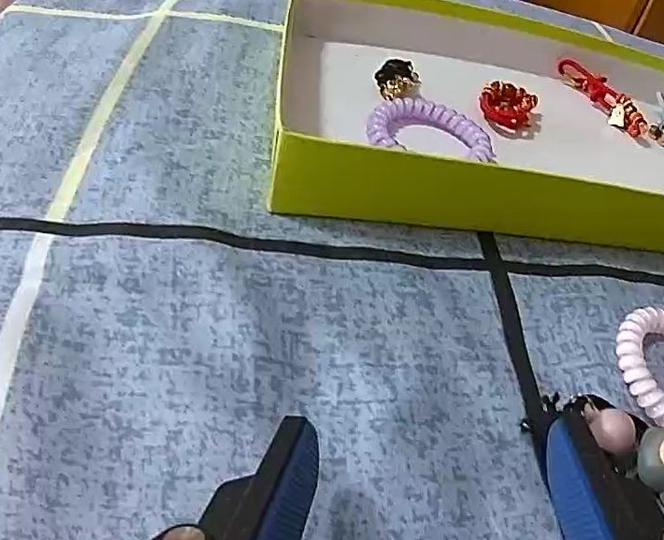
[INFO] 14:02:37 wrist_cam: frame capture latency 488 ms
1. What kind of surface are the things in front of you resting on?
They're on a mottled blue-grey cloth crossed by dark and pale lines.
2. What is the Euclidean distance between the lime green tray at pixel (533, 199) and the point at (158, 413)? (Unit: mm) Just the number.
143
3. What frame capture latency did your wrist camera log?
The log gives a frame capture latency of 488 ms.
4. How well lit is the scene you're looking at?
Fairly evenly lit, no harsh shadows
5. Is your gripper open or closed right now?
My gripper is open, with a wide gap between its fingers.
